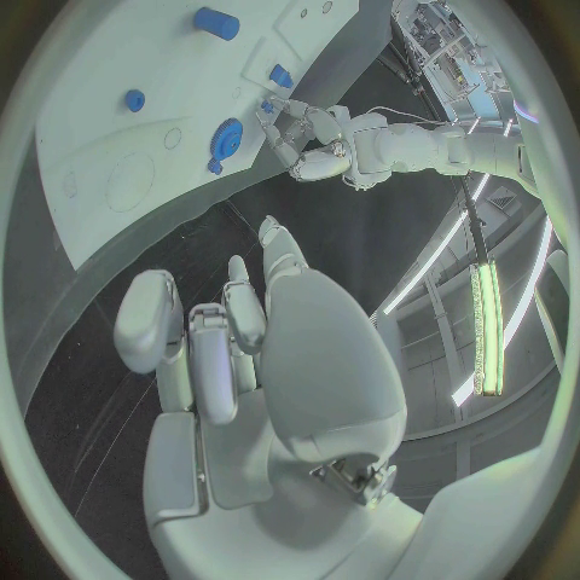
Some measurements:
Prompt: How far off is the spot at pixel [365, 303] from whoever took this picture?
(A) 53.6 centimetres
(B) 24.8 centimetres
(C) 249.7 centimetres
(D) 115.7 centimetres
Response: (D)

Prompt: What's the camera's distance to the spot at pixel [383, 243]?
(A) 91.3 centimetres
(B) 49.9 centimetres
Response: (A)

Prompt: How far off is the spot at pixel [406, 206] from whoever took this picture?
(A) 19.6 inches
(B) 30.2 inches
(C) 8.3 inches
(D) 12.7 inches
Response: (B)

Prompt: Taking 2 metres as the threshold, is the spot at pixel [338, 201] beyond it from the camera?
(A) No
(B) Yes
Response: (A)

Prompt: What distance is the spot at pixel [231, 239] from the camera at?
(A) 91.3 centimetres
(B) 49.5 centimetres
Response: (A)

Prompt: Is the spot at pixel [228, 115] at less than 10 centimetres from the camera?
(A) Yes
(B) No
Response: (B)

